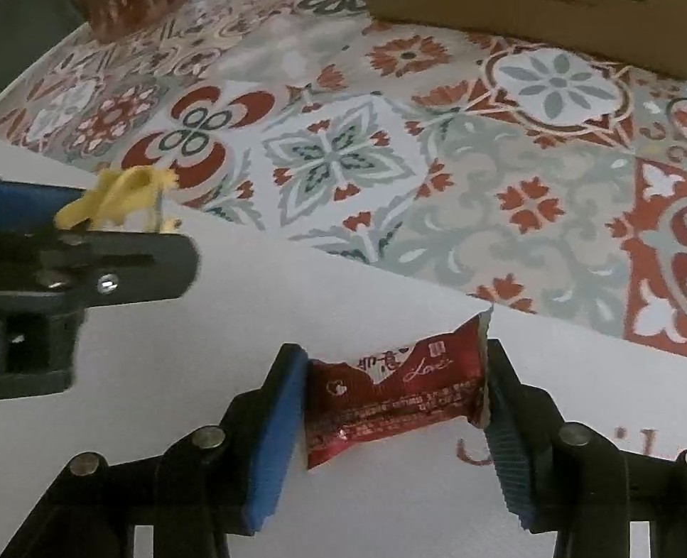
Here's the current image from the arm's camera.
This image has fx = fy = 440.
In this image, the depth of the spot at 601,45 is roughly 208 millimetres.
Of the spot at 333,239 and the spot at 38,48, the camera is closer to the spot at 333,239.
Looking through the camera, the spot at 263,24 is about 304 millimetres away.
